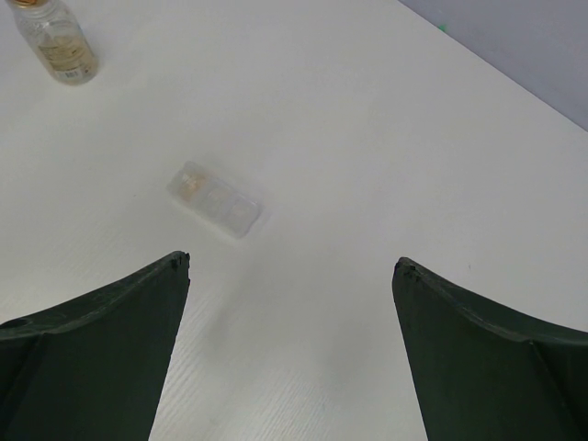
How far back from the lens is the spot at (x=306, y=335)? -> approx. 34.7 centimetres
What's the distance to the spot at (x=97, y=214) from the camera position? -> approx. 34.9 centimetres
Depth check: is the spot at (x=385, y=28) in front of the spot at (x=496, y=287) from the camera's point of view? Answer yes or no. -> no
Tell me the distance from the camera to the spot at (x=181, y=56). -> approx. 42.0 centimetres
Is the spot at (x=292, y=78) less than 79 centimetres out from the lens? Answer yes or no. -> yes
Compute the norm of the vector from the spot at (x=385, y=28) to the spot at (x=97, y=214). -> approx. 42.9 centimetres
